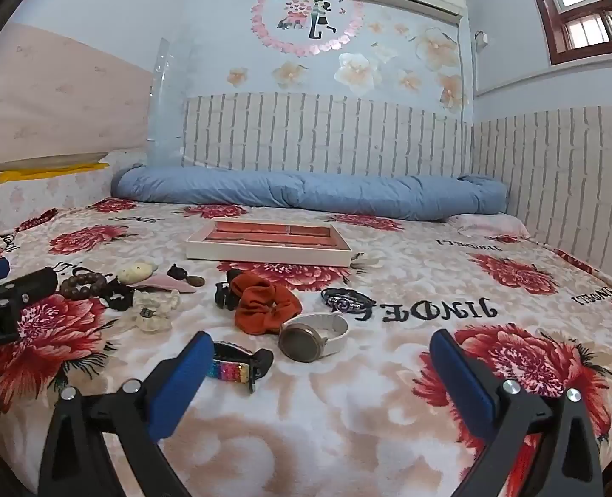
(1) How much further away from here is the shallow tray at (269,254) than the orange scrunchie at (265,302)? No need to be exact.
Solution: That's about 206 mm.
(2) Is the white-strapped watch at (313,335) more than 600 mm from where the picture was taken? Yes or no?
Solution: No
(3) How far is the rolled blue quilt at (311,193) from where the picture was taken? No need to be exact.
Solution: Roughly 1089 mm.
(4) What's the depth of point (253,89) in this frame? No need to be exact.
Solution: Roughly 1342 mm from the viewpoint.
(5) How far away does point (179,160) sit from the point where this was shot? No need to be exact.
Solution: Depth: 1461 mm.
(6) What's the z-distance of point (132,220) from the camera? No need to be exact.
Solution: It's 749 mm away.
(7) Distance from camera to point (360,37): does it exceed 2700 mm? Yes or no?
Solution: No
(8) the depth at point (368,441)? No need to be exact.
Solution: 147 mm, roughly.
